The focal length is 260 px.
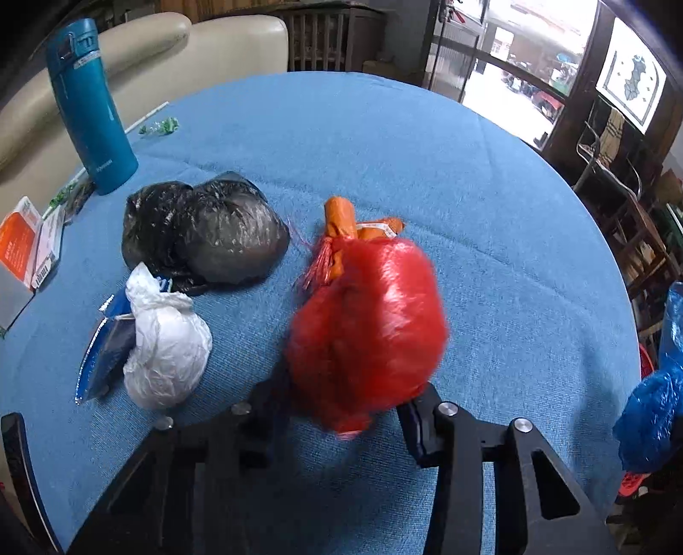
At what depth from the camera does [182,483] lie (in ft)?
0.17

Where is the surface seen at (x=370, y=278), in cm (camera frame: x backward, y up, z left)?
(-7.7, 0.4, -0.9)

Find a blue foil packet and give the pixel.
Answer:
[103,354]

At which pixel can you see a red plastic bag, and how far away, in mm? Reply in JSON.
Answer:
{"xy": [367, 325], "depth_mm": 73}

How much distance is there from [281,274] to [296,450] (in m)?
0.10

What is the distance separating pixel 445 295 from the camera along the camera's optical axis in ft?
0.50

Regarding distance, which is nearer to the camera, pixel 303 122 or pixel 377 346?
pixel 377 346

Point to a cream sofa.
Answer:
[192, 47]

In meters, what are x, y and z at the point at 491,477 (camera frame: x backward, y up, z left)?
(-0.098, -0.100, -0.082)

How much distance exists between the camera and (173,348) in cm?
9.2

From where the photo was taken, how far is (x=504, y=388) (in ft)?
0.41

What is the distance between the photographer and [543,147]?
1.61 meters

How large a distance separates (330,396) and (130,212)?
0.16m

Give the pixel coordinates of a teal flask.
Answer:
(92, 107)

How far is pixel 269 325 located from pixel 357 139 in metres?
0.21

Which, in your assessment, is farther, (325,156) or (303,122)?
(303,122)

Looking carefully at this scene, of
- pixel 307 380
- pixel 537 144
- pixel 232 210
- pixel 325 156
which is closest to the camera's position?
pixel 307 380

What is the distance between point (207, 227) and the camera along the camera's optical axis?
11.5 cm

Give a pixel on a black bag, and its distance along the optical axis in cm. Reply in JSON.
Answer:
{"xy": [205, 235], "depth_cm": 11.5}

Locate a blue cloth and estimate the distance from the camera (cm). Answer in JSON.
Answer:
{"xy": [470, 192], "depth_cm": 21.0}

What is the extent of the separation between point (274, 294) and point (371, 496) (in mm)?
120

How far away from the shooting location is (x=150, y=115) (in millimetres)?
314

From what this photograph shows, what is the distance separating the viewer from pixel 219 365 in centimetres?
12.4
